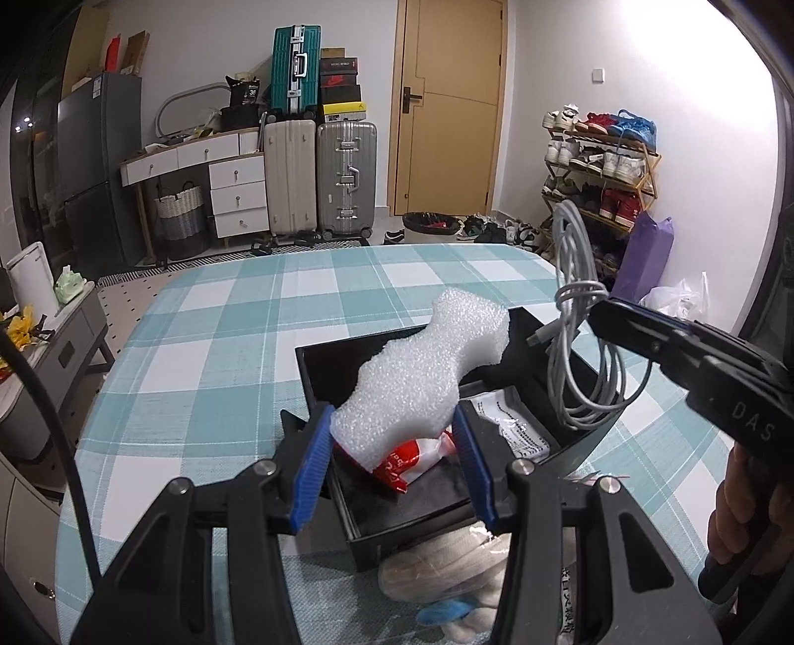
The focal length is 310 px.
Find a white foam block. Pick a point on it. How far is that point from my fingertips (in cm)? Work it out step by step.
Where the fingertips would meet: pixel (394, 409), depth: about 13.1 cm
White foam block: pixel (403, 397), depth: about 11.3 cm
Forward = object depth - fingertip depth = 11.3 - 13.1 = -1.8 cm
Right of the fingertips: about 0.3 cm
Down from the fingertips: about -0.9 cm
Distance = sqrt(forward^2 + right^2 + down^2) = sqrt((-1.8)^2 + 0.3^2 + (-0.9)^2) = 2.0 cm
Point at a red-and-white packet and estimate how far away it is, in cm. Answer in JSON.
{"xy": [415, 458], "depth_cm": 17.5}
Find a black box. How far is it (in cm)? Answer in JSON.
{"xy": [343, 93], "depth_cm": 140.3}
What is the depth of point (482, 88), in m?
1.805
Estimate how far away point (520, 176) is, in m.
2.074
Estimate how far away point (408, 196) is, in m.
2.282
